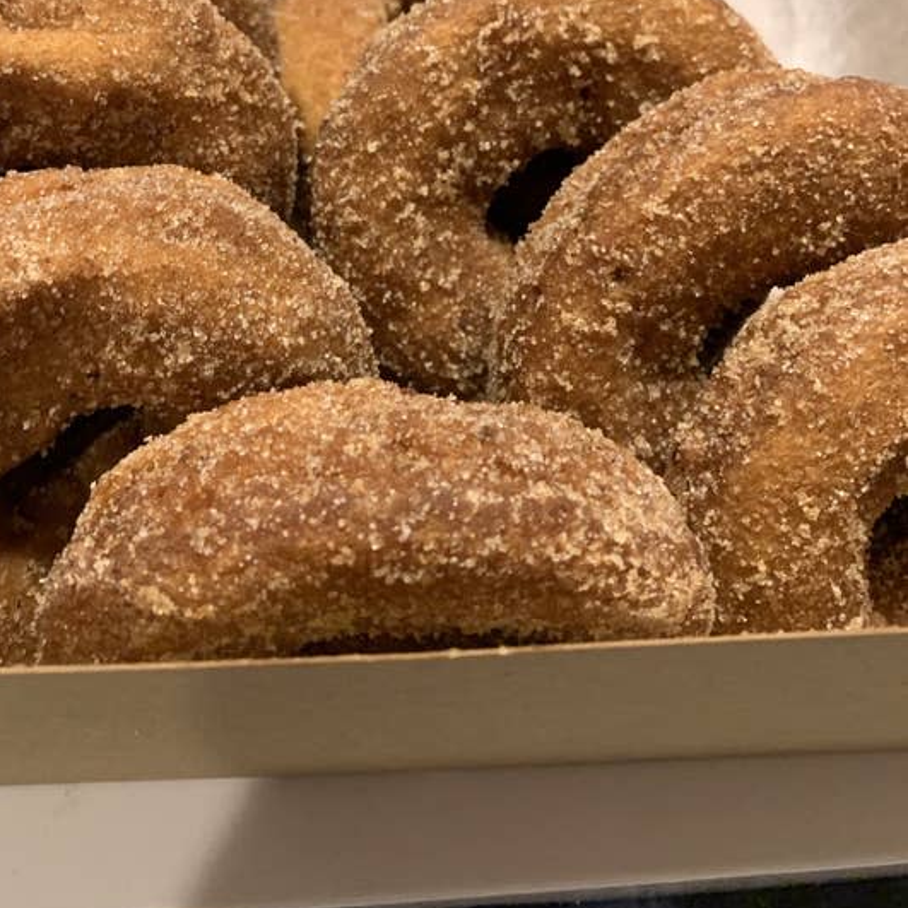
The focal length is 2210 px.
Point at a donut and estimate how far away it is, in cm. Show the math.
Position in the image: (368, 534)
Edges: (60, 554), (686, 524)
Span in pixels = √((686 - 60)² + (554 - 524)²) = 627 px
True span ≈ 8.1 cm
Distance from the camera = focal length × true span / span in pixels = 2210 × 8.1 / 627 = 28.6 cm
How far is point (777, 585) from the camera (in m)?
0.319
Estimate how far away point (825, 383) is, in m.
0.315
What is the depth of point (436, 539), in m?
0.280
